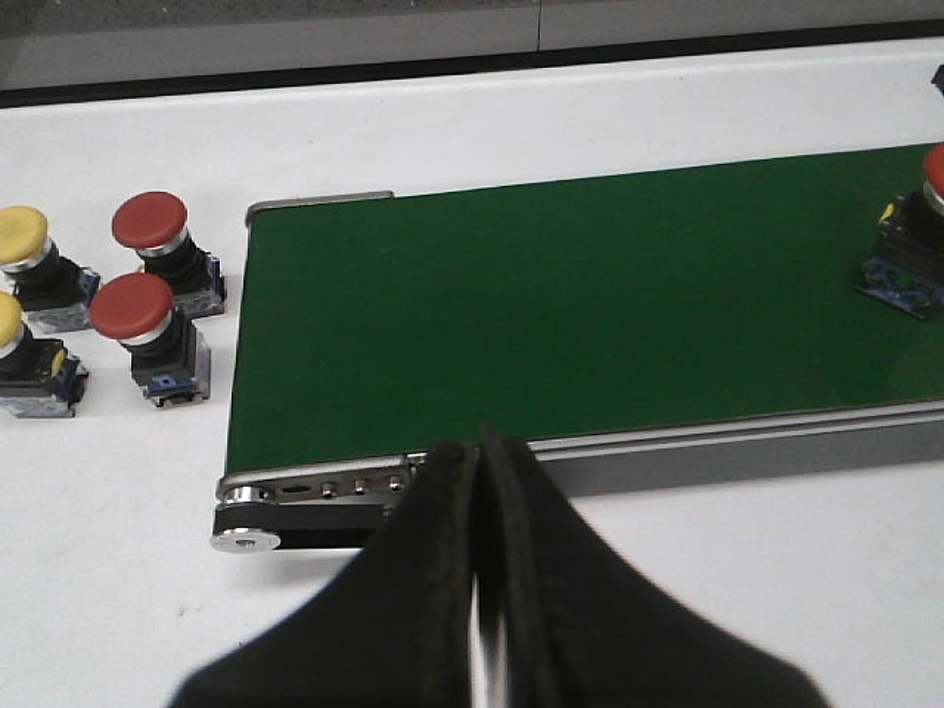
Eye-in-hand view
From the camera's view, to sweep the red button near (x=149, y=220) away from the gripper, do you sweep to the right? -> No.
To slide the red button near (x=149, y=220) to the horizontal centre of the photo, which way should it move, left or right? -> Right.
